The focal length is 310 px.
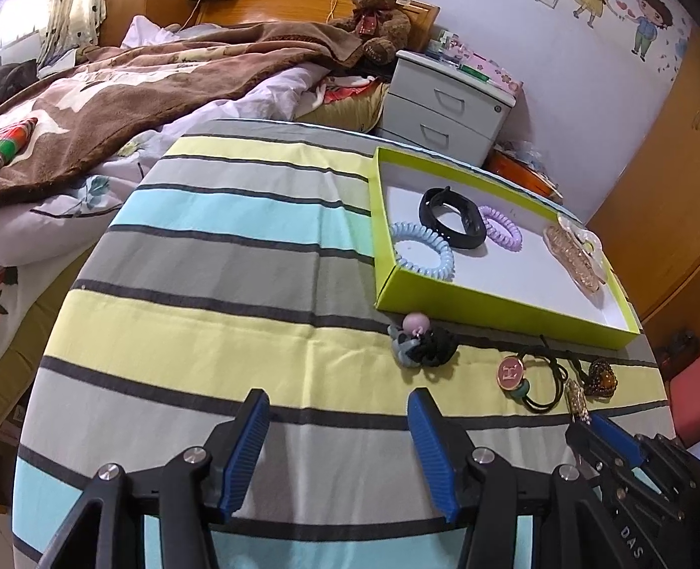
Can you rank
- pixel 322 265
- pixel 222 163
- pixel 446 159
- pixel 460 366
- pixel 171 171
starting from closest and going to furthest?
pixel 460 366, pixel 322 265, pixel 171 171, pixel 222 163, pixel 446 159

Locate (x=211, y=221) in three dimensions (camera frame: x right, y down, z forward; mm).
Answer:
(-92, -44, 189)

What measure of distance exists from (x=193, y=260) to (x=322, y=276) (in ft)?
0.256

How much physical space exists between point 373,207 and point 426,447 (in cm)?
16.5

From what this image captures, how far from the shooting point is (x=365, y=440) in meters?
0.126

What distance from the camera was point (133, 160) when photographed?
323 millimetres

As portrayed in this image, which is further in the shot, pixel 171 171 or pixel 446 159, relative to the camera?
pixel 446 159

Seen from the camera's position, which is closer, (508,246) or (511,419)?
(511,419)

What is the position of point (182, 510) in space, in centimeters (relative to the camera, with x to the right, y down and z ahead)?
(-3.8, 5.1, 4.9)

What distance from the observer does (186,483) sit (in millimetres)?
57

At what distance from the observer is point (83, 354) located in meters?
0.111

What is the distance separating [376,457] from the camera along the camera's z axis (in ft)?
0.400

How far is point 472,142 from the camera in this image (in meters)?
0.886

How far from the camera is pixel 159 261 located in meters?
0.159

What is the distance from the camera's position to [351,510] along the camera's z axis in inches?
4.08

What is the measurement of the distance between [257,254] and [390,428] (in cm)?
12.3

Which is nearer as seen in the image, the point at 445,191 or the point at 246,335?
the point at 246,335

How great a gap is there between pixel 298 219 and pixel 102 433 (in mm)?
177

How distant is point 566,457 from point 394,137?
106.7 cm

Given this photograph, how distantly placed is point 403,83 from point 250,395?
105.3 cm

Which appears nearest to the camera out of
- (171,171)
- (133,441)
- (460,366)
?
(133,441)

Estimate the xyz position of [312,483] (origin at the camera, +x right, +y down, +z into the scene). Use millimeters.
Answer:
(-15, 82, 108)

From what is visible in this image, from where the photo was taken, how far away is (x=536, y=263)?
0.259 meters
